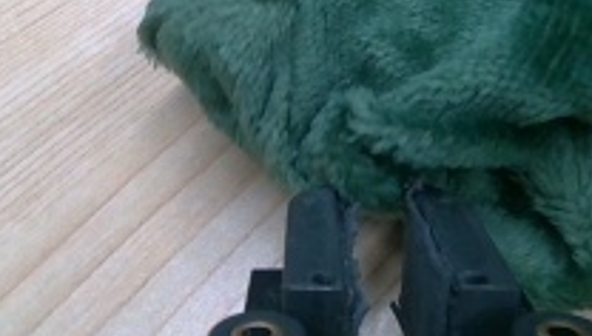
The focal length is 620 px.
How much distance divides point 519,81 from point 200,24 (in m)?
0.06

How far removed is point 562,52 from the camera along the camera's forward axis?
0.328 feet

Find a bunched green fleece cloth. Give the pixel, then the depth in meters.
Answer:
(562, 18), 0.101 meters

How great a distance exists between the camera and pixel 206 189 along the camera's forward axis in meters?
0.14

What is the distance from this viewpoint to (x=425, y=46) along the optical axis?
0.357 feet

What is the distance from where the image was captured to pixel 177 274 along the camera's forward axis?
0.13m

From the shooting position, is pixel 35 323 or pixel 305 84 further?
pixel 35 323

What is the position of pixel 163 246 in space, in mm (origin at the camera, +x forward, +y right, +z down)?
(134, -29, 17)

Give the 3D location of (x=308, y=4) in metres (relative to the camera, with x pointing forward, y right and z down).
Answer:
(0.118, 0.002, -0.031)

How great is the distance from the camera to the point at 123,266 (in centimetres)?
13.2

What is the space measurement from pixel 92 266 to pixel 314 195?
0.204 feet

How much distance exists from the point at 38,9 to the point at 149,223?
7.3 centimetres

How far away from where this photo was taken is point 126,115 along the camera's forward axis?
151 millimetres

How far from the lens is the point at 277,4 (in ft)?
0.39

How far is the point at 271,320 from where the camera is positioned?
0.07 metres

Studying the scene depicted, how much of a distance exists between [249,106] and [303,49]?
0.069 ft

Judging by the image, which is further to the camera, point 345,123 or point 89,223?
point 89,223

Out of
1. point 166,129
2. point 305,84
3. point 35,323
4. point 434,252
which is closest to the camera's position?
point 434,252
